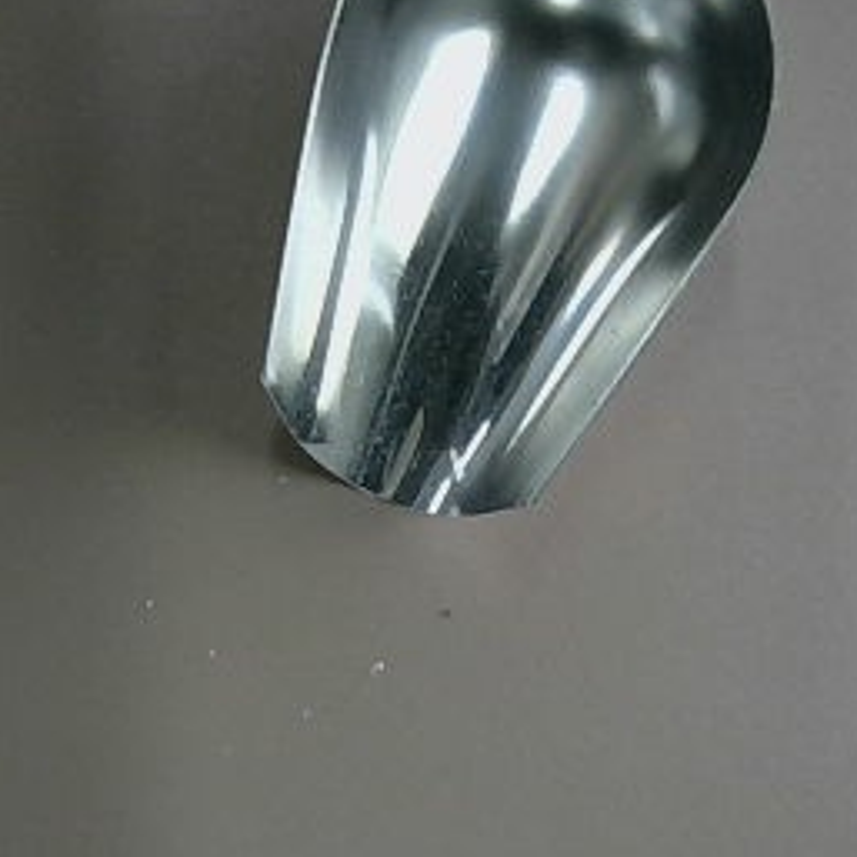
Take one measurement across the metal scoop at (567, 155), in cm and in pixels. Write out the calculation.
True span ≈ 9.5 cm
Edge pixels: (314, 92), (735, 198)
Apparent span = √((735 − 314)² + (198 − 92)²) = 434 px
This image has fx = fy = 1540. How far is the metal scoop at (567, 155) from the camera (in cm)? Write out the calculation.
Distance from the camera = focal length × true span / apparent span = 1540 × 9.5 / 434 = 33.7 cm
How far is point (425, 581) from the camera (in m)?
0.37
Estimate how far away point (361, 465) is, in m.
0.36
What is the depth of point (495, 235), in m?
0.35
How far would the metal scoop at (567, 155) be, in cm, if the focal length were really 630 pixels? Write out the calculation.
Distance from the camera = focal length × true span / apparent span = 630 × 9.5 / 434 = 13.8 cm
